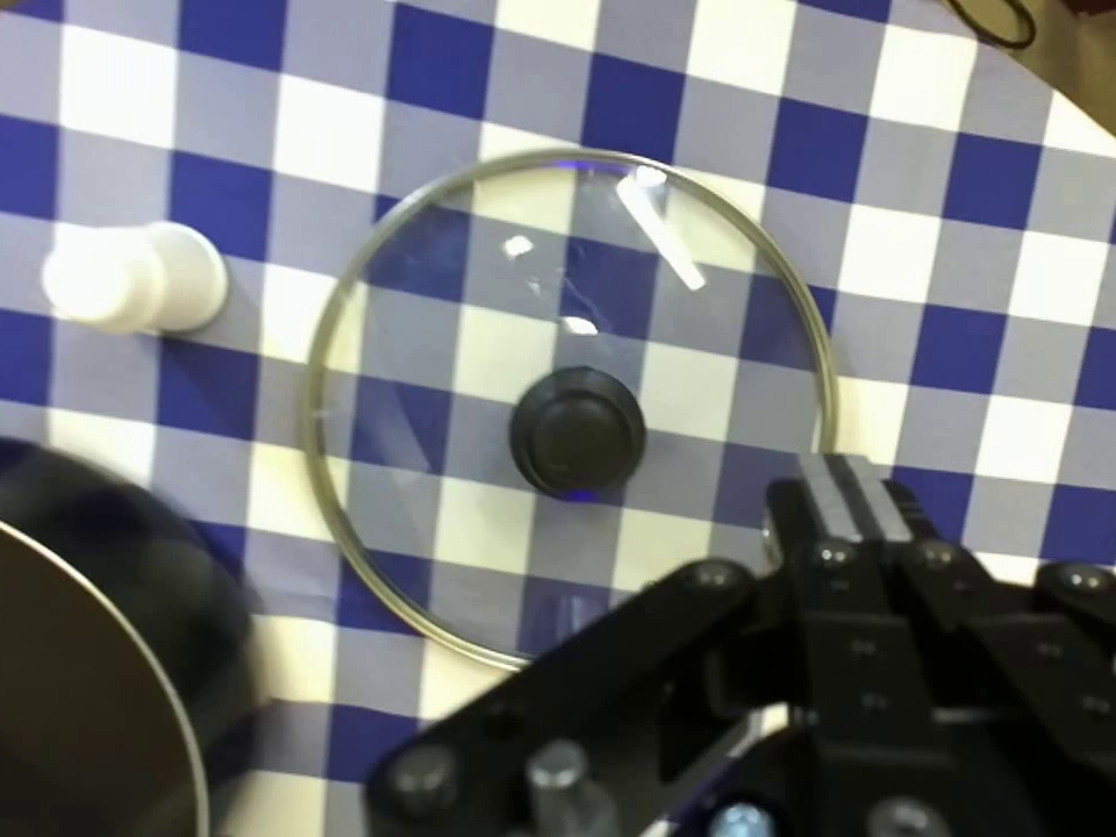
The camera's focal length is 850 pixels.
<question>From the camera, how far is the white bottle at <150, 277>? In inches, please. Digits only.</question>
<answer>13.1</answer>
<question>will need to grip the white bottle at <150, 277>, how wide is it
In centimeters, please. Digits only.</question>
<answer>4.4</answer>
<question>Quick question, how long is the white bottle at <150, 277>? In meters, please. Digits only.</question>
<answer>0.074</answer>
